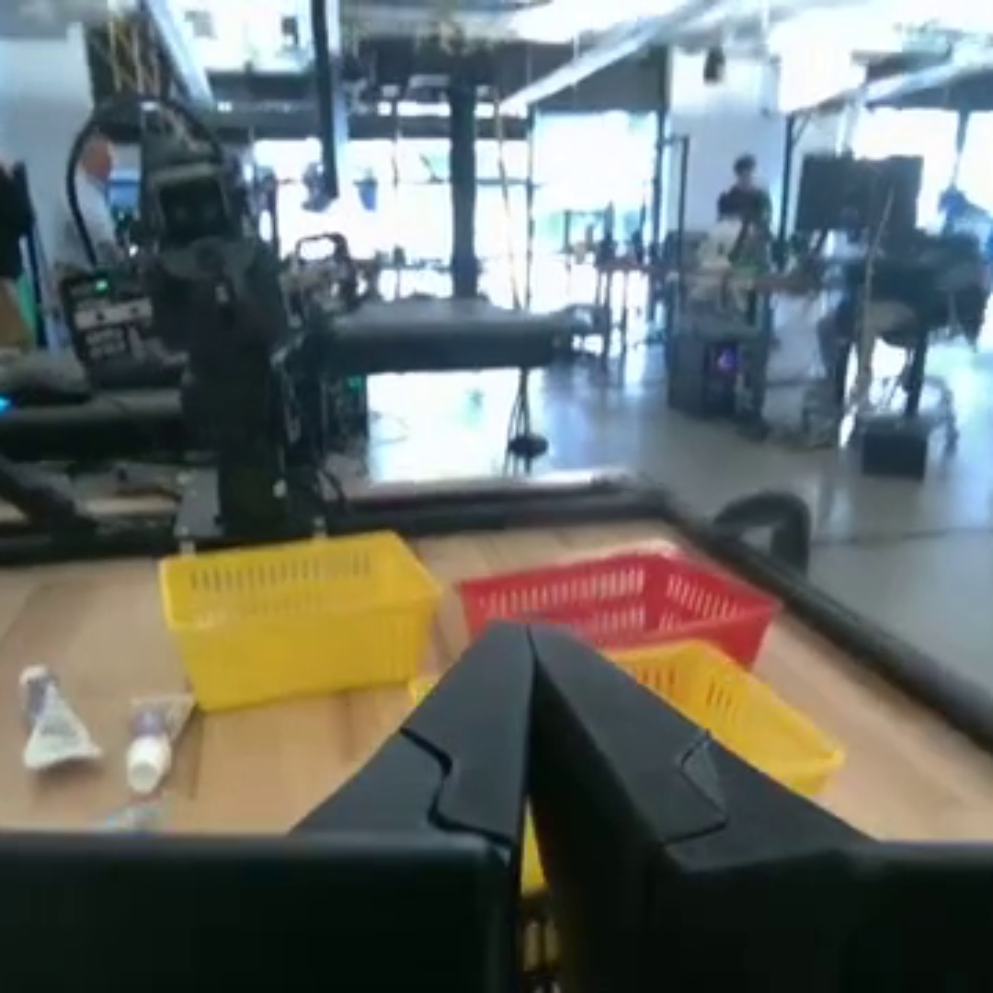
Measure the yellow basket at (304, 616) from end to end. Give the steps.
True size ≈ 14.2 cm
Edges: (173, 637), (435, 599)
Size in the image = √((435 - 173)² + (637 - 599)²) = 265 px
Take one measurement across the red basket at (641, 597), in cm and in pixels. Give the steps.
True size ≈ 17.2 cm
Edges: (462, 582), (771, 619)
Size in the image = √((771 - 462)² + (619 - 582)²) = 311 px
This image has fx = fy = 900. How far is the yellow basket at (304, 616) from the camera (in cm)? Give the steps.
Depth = focal length × true size / size in the image = 900 × 14.2 / 265 = 48.2 cm
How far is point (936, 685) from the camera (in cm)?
48.6
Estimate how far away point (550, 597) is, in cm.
54.5
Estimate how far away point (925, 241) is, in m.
4.255
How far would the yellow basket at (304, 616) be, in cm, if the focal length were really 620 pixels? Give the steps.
Depth = focal length × true size / size in the image = 620 × 14.2 / 265 = 33.2 cm
